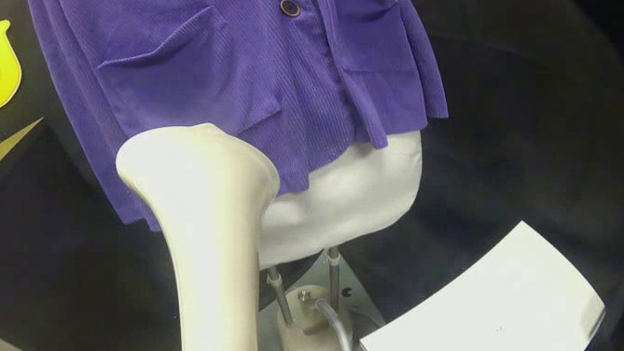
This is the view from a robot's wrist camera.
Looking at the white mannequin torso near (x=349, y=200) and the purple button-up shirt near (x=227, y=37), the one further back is the white mannequin torso.
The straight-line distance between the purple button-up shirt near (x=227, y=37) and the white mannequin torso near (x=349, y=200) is 10 in.
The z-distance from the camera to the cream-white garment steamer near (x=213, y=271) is 4 in.
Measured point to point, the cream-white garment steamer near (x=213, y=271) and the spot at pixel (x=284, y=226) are 10 in apart.
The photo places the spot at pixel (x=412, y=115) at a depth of 14 in.
